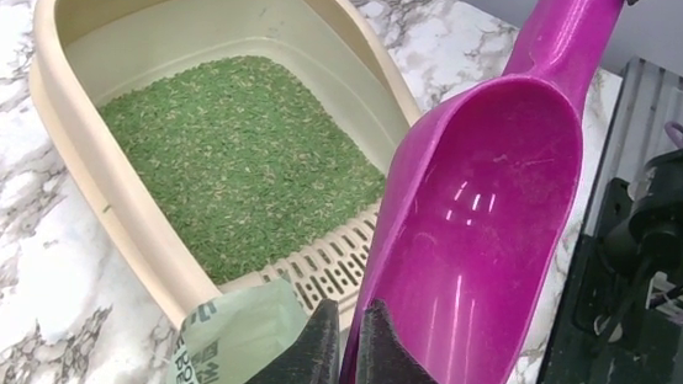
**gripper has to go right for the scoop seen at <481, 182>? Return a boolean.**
True

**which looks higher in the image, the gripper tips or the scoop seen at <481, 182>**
The scoop seen at <481, 182>

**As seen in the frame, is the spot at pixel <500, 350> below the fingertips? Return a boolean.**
True

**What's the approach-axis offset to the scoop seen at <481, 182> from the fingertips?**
Roughly 1.9 inches

